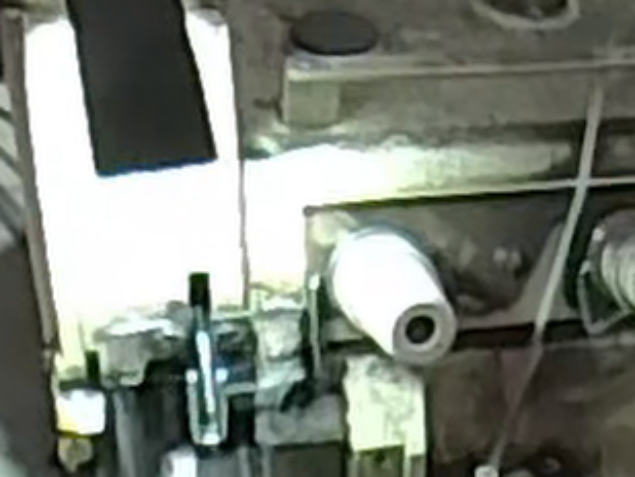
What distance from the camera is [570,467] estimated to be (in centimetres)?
43.6

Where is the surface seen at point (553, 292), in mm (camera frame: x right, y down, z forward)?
(60, 14, 406)

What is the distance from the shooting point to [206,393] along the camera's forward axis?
40.1cm

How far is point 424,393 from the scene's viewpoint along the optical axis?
0.41m

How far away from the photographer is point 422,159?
400mm

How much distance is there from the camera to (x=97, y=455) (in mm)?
426

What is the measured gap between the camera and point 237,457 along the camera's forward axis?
1.352ft

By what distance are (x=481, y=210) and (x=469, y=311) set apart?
0.03 m

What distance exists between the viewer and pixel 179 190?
1.273 feet

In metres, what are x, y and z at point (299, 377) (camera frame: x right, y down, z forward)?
(-0.004, 0.034, 0.399)

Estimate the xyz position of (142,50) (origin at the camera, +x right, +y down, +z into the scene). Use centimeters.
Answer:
(-3.3, -3.6, 32.4)

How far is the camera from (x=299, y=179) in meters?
0.39

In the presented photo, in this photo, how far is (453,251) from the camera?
1.318 ft
